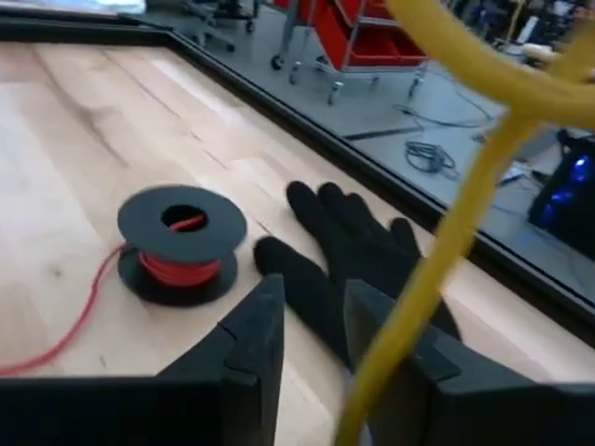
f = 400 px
- Would the small black spool turn out narrow enough for fingers spreading to 4 cm?
A) No B) Yes
- A)
- To bring the black glove to the small black spool, is the motion to the right or to the left in the image?
A) left B) right
- A)
